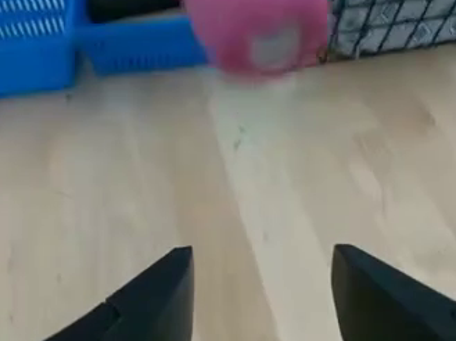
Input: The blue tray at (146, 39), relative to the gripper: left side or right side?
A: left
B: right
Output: A
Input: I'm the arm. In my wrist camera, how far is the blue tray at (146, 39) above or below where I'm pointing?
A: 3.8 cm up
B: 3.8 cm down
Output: A
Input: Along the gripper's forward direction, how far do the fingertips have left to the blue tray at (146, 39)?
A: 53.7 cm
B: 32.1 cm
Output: B
